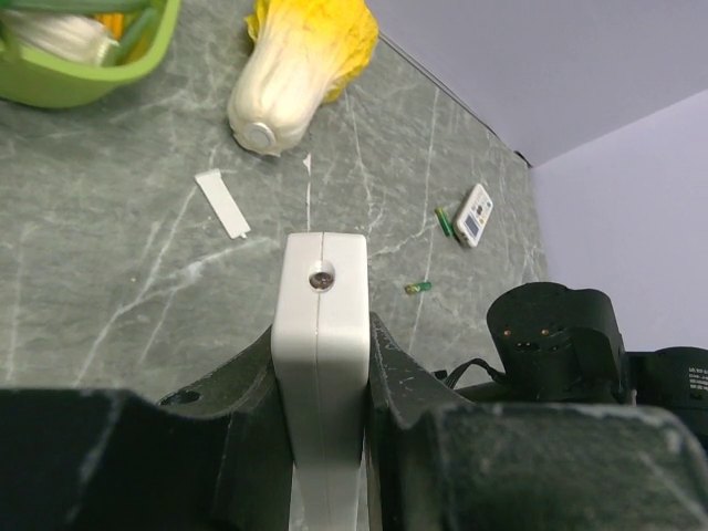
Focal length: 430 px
In this photo, of the spot at 145,18 and the spot at 445,297, the one closer to the camera is the spot at 145,18.
Looking through the camera, the spot at 505,214 is about 79 cm away.
The z-distance from the camera to the spot at 652,403 is 26 cm.
